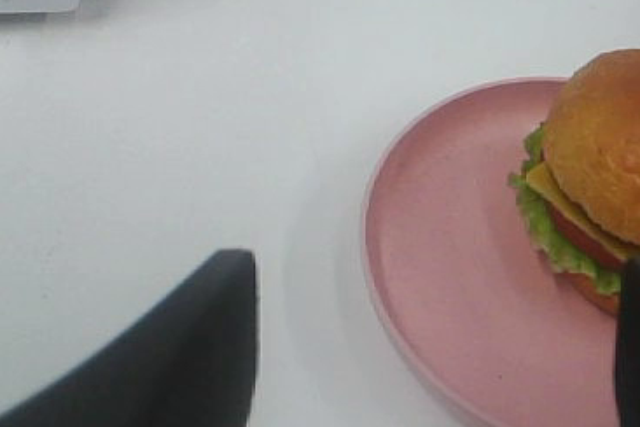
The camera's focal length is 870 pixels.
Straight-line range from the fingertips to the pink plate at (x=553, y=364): 8.7 inches.
